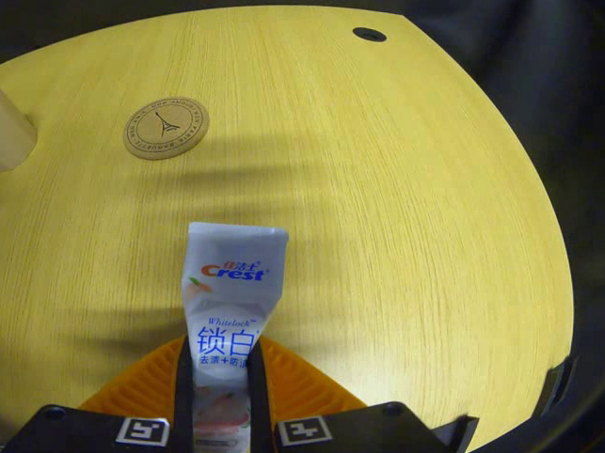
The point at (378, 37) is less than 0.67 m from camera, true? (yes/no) yes
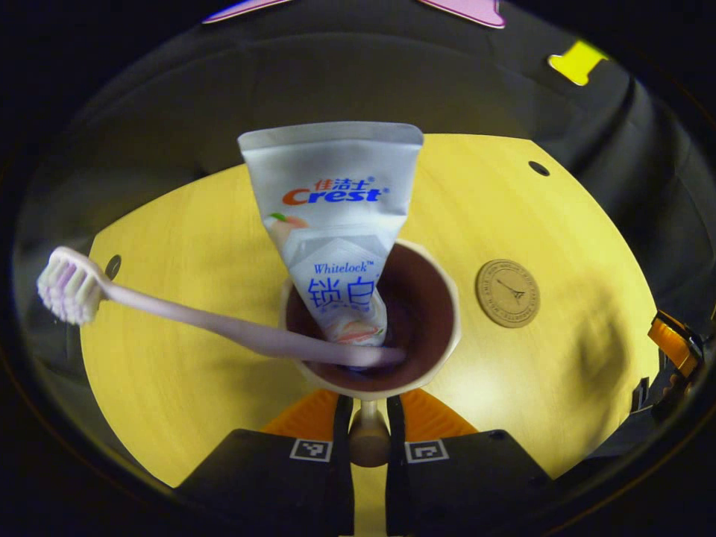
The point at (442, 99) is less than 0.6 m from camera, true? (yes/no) yes
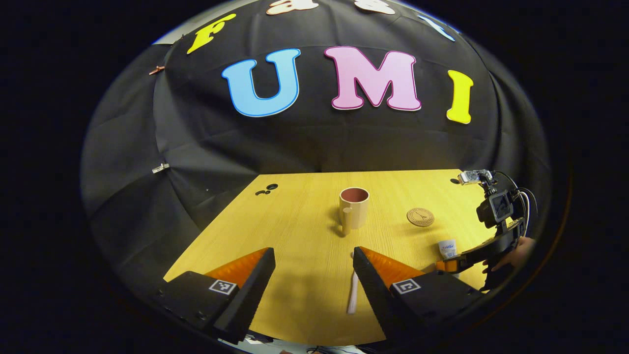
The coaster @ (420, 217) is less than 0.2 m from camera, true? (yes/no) no
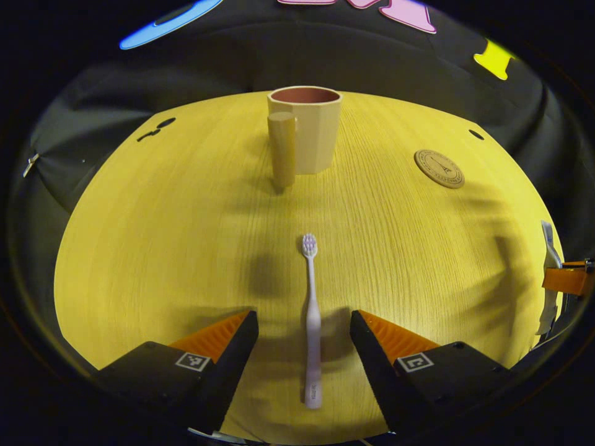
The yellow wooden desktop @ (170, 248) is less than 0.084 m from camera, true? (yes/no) no
